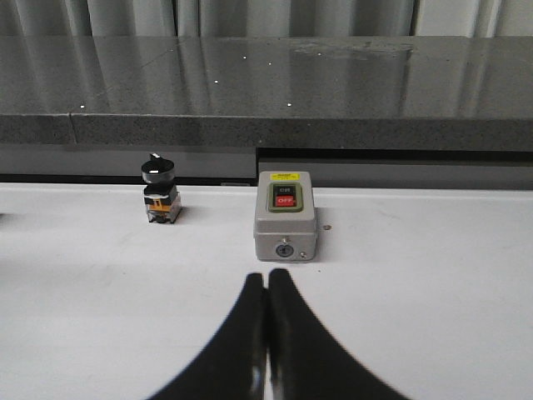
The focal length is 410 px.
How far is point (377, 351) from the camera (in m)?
0.304
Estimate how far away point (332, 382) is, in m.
0.064
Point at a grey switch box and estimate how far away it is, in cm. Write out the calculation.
Pixel: (286, 217)
Edge pixels: (255, 215), (315, 215)
Size in pixels = 315 − 255 = 60 px
Actual size ≈ 5.5 cm
Depth = focal length × actual size ÷ size in pixels = 410 × 5.5 ÷ 60 = 37.6 cm
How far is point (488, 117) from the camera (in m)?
0.464
